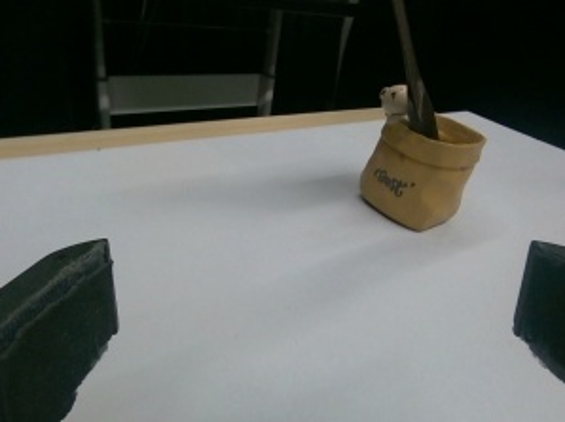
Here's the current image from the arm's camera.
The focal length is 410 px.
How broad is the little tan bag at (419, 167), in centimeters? around 7.7 cm
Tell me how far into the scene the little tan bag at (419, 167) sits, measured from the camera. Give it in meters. around 0.313 m
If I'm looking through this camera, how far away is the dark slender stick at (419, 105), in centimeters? around 29.1 cm
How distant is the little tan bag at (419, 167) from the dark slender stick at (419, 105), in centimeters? around 4.7 cm
